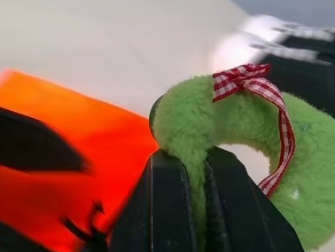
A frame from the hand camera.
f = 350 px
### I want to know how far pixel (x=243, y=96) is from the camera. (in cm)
9.5 centimeters

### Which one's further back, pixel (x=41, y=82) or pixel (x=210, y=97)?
pixel (x=41, y=82)

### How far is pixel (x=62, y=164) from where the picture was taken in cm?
15.0 centimeters

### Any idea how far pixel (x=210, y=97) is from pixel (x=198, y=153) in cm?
1.5 centimeters

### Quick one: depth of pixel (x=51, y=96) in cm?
27.0 centimeters

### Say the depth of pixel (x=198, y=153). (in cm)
8.4 centimeters

